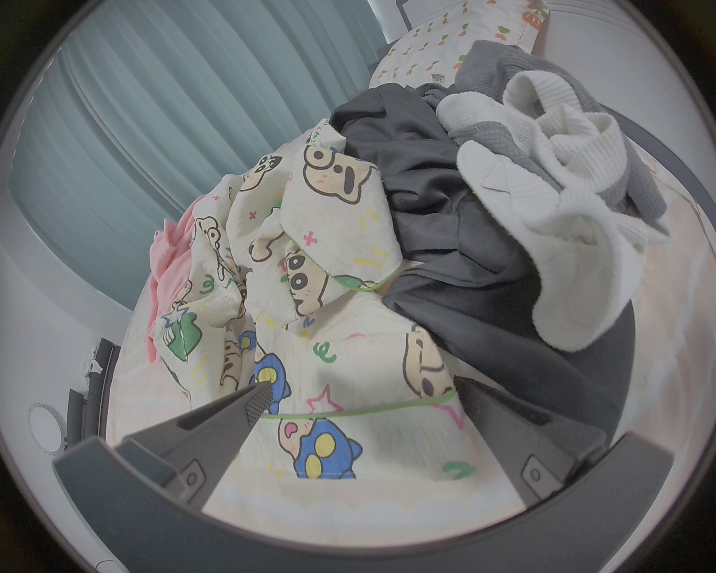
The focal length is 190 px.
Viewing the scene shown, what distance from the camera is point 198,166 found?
2.805 feet

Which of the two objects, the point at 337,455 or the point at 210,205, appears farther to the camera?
the point at 210,205

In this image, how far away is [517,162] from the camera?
0.08 m

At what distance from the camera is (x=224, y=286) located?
157 millimetres

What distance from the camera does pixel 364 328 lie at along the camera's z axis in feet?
0.40

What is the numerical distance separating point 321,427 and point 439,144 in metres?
0.20

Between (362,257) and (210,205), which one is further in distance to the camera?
(210,205)

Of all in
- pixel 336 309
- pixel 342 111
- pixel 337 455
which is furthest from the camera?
pixel 342 111

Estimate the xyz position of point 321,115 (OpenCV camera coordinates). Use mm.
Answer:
(-216, -1011, 899)

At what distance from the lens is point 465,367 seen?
8.6cm

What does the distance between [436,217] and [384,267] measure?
45 millimetres

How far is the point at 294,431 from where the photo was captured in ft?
0.34

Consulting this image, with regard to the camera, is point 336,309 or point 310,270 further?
point 336,309

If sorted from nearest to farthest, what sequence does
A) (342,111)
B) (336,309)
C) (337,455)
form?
(337,455), (336,309), (342,111)

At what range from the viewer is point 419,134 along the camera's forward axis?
0.12m

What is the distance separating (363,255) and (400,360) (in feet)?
0.20

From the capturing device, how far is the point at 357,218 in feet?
0.33

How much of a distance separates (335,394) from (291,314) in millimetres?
55

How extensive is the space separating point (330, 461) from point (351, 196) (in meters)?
0.15

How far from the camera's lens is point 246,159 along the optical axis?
0.94m

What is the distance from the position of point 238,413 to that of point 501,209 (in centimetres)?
14.1

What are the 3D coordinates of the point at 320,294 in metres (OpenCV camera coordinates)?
(-0.020, 0.004, 0.106)

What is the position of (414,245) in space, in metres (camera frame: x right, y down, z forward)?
(0.035, -0.025, 0.115)
